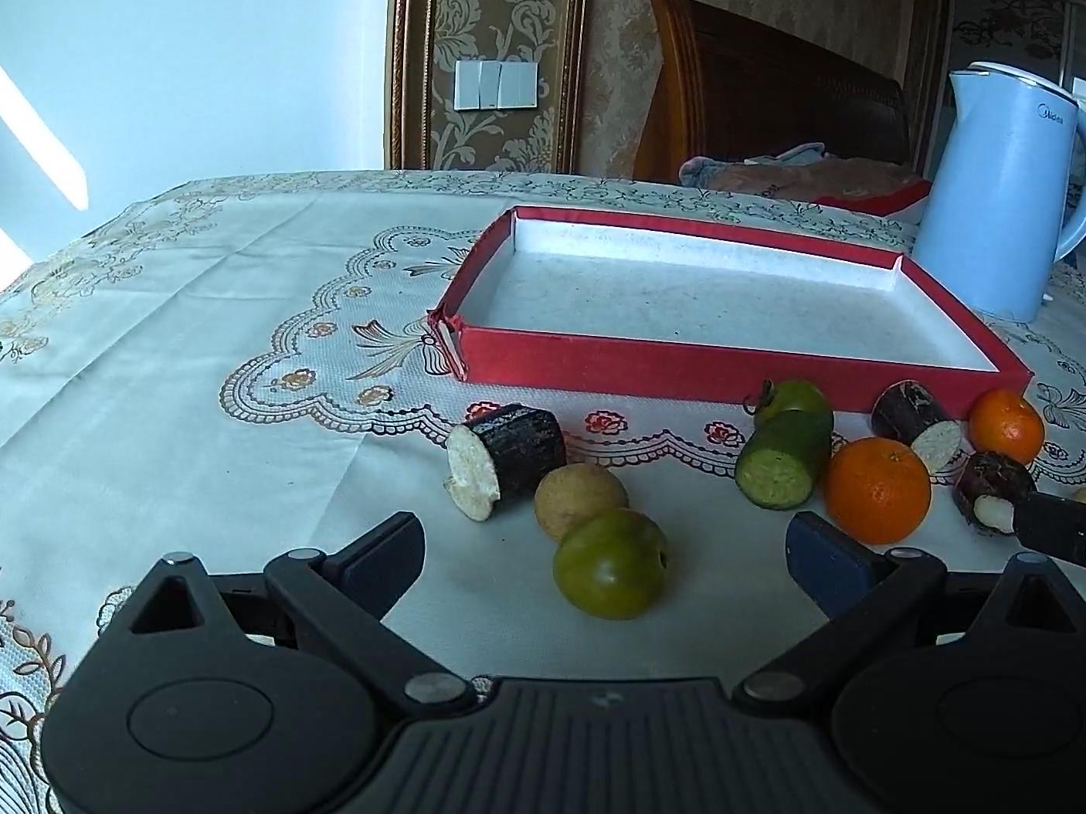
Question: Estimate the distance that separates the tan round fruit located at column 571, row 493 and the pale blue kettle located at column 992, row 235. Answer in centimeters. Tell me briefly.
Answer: Estimated: 46.6 centimeters.

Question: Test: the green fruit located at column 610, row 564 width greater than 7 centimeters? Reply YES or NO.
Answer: NO

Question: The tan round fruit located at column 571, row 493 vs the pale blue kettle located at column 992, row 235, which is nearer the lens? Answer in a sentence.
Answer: The tan round fruit is closer to the camera.

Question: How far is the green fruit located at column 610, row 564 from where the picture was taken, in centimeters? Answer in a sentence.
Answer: Its depth is about 15.3 centimeters.

